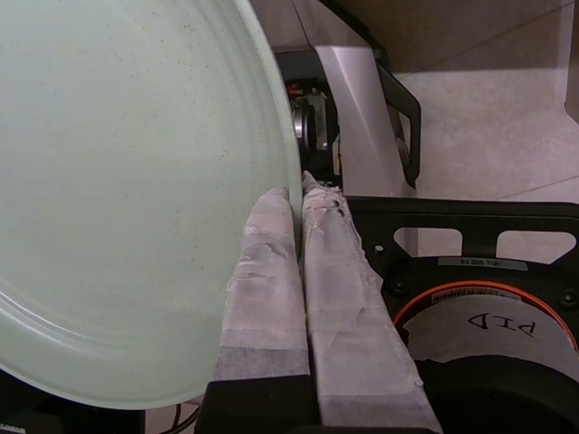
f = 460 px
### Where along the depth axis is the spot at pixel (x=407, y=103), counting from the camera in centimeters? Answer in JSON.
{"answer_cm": 81.0}

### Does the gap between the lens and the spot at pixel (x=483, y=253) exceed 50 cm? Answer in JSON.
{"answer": false}

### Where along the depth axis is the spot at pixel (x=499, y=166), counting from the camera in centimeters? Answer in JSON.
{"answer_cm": 102.7}

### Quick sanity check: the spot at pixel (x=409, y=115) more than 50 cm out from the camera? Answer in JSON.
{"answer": true}

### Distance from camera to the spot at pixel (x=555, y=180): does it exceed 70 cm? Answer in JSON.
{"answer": true}

